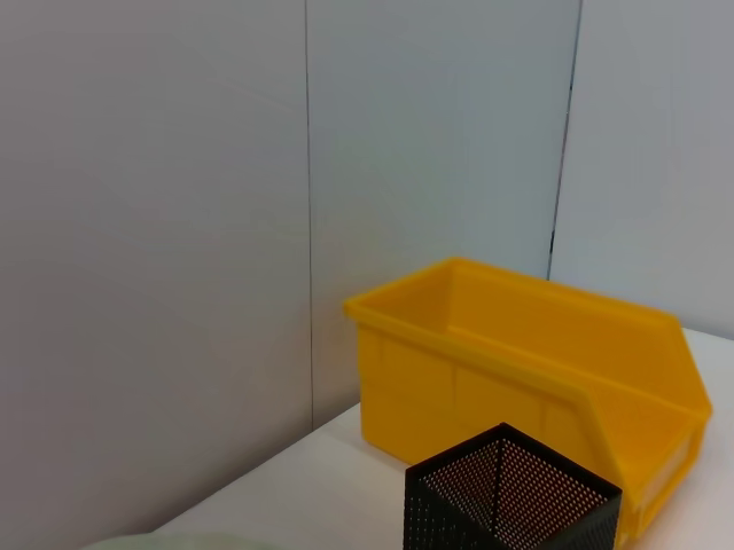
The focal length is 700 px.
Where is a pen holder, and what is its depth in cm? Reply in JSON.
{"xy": [510, 504], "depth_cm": 37.6}
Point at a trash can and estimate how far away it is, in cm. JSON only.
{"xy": [539, 379], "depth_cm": 40.2}
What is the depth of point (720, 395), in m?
0.62
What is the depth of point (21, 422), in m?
0.38
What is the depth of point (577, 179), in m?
0.80
